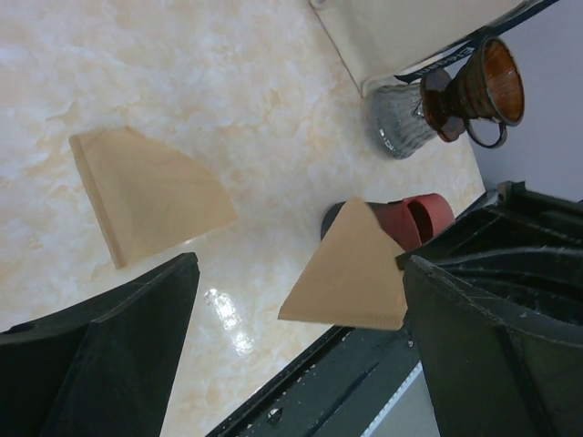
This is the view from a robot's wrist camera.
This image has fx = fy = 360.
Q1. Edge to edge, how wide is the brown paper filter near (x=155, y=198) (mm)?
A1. About 94 mm.

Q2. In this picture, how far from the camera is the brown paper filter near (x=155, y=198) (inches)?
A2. About 12.1 in.

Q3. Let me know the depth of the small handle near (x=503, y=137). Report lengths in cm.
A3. About 39.5 cm.

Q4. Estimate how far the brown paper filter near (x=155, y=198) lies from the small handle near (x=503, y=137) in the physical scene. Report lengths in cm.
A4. About 37.2 cm.

